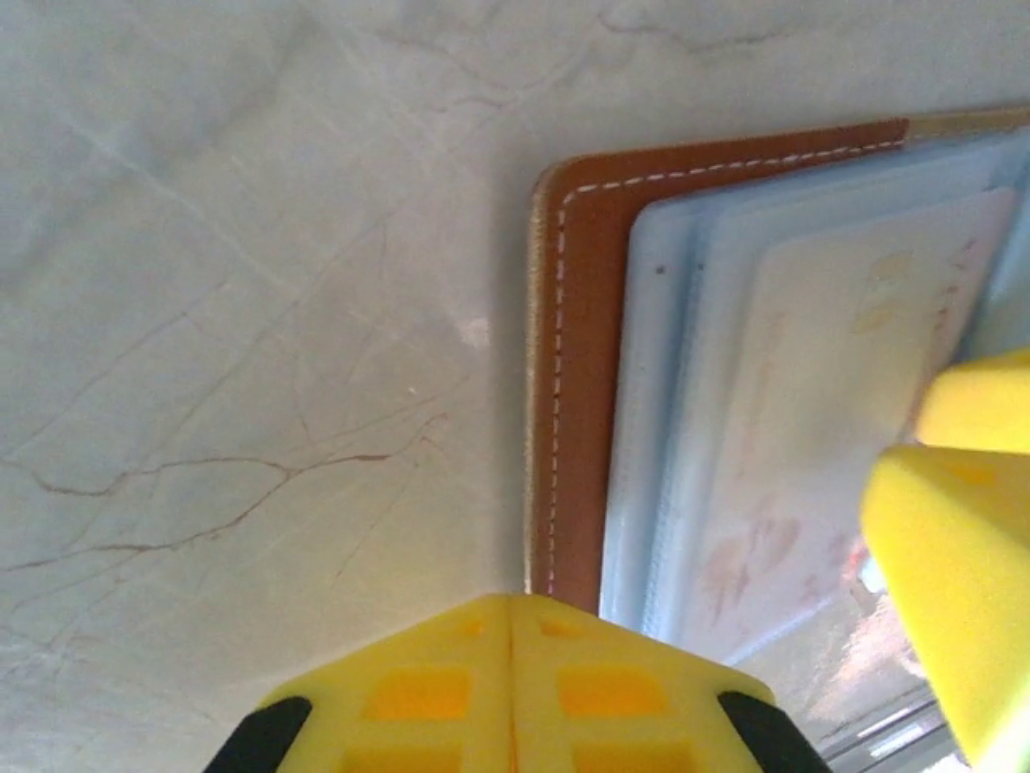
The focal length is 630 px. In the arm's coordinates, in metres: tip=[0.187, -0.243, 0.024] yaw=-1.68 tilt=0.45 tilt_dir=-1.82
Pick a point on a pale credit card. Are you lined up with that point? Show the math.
Pale credit card: pixel (829, 421)
Where the gripper would land: (486, 586)
Gap right in the image ~ 0.056 m
Gap up in the image ~ 0.021 m
Image right, in the arm's axes = (cos(yaw), sin(yaw)) = (cos(-1.68), sin(-1.68)) = (-0.109, -0.994)
Image up, in the arm's axes = (-sin(yaw), cos(yaw)) = (0.994, -0.109)
Move = gap right * image right + gap up * image up = 0.056 * (-0.109, -0.994) + 0.021 * (0.994, -0.109) = (0.015, -0.058) m
Goal = tip + move = (0.187, -0.243) + (0.015, -0.058) = (0.202, -0.301) m
Distance to move = sqrt(0.015**2 + (-0.058)**2) = 0.060 m
Lined up (within 0.02 m)? 0.060 >= 0.02, so no
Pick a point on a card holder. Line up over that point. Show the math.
Card holder: pixel (567, 371)
Where the gripper would land: (486, 586)
Gap right in the image ~ 0.010 m
Gap up in the image ~ 0.038 m
Image right, in the arm's axes = (cos(yaw), sin(yaw)) = (cos(-1.68), sin(-1.68)) = (-0.109, -0.994)
Image up, in the arm's axes = (-sin(yaw), cos(yaw)) = (0.994, -0.109)
Move = gap right * image right + gap up * image up = 0.010 * (-0.109, -0.994) + 0.038 * (0.994, -0.109) = (0.037, -0.014) m
Goal = tip + move = (0.187, -0.243) + (0.037, -0.014) = (0.224, -0.257) m
Distance to move = sqrt(0.037**2 + (-0.014)**2) = 0.040 m
Lined up before moving (within 0.02 m)? 0.040 >= 0.02, so no
